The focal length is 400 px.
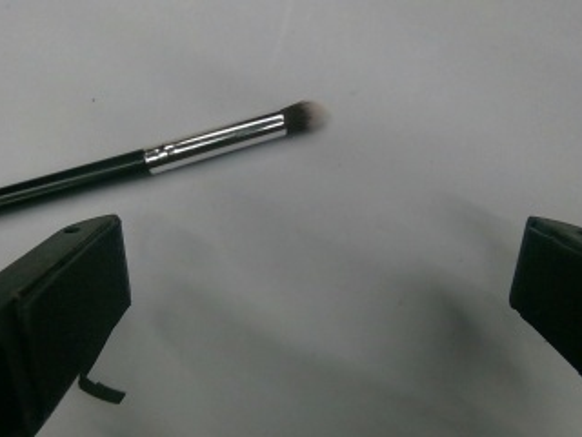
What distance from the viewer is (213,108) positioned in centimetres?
12.2

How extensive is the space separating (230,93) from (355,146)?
43 mm

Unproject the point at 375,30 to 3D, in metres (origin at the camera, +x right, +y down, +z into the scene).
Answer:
(0.028, -0.064, 0.133)

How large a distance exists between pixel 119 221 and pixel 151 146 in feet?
0.13

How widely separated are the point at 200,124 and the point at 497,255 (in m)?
0.10

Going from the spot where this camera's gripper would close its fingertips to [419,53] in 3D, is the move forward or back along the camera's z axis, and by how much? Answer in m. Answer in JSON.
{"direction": "forward", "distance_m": 0.019}

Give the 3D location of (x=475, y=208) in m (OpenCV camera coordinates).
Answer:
(0.054, -0.003, 0.117)

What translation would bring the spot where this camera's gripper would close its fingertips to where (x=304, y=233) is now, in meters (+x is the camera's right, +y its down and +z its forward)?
(-0.004, -0.004, 0.000)

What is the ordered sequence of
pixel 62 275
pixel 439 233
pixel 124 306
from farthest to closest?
pixel 439 233 → pixel 124 306 → pixel 62 275

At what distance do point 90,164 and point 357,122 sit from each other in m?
0.08

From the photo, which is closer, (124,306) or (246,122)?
(124,306)

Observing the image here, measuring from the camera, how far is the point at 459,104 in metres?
0.13

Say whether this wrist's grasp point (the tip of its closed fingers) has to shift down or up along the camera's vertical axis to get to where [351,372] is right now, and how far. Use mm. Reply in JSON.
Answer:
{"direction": "down", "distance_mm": 32}

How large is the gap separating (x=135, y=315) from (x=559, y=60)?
15.6 centimetres

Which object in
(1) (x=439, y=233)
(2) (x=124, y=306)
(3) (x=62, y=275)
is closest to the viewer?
(3) (x=62, y=275)

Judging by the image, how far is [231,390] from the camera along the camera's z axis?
101 millimetres

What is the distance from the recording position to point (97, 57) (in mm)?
125

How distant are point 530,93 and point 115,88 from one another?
0.13 metres

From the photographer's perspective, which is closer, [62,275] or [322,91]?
[62,275]

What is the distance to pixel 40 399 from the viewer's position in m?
0.06

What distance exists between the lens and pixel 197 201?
0.11 m

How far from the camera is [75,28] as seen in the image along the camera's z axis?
128 millimetres

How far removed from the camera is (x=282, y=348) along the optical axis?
105mm

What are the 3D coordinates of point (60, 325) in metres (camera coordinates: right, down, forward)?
(-0.039, 0.018, 0.066)

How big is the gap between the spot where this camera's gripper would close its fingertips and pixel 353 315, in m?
0.02

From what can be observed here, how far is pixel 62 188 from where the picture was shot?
0.11 metres
